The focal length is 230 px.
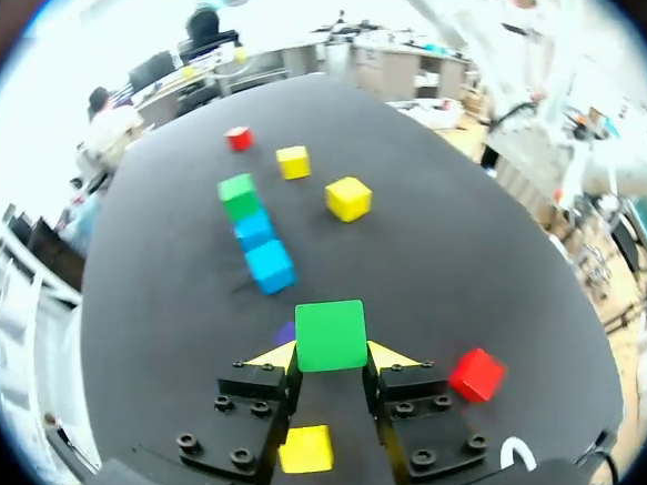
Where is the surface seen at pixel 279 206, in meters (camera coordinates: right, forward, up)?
(-0.052, 0.269, 0.042)

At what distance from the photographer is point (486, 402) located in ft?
0.413

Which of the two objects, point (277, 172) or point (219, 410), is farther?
point (277, 172)

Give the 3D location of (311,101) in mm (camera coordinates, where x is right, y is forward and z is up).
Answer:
(-31, 473, 328)

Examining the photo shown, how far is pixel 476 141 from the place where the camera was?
1.796 metres

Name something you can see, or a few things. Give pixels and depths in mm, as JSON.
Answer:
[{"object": "green cube", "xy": [331, 335], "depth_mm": 97}]

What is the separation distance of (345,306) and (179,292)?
0.649 ft

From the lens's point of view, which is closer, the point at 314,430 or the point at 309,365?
the point at 309,365

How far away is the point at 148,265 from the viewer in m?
0.235

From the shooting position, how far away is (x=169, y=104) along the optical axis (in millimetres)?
1856

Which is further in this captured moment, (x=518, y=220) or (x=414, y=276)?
(x=518, y=220)

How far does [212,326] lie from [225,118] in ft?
1.607

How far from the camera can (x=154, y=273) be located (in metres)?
0.227

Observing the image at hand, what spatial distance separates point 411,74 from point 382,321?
7.178 feet

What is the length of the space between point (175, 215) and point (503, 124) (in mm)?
740

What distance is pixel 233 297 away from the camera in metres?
0.205

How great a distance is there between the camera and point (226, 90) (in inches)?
78.22

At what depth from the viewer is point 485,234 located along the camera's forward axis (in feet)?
0.745
